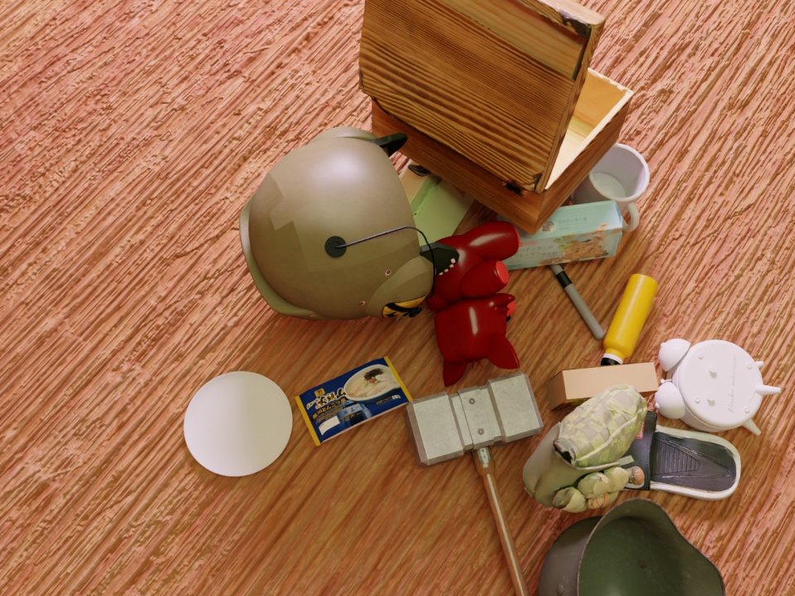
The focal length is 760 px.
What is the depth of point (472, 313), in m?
0.949
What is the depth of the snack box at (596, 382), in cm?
103.2
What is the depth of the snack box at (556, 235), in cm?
107.9
